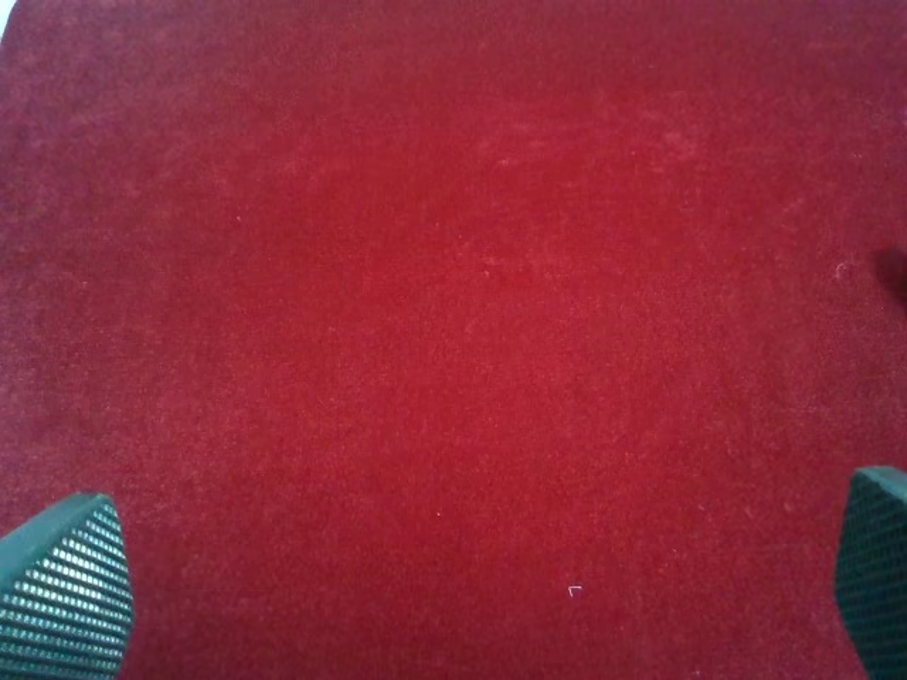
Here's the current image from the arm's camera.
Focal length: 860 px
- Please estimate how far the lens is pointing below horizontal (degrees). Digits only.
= 57
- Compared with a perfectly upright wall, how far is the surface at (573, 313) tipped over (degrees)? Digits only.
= 90
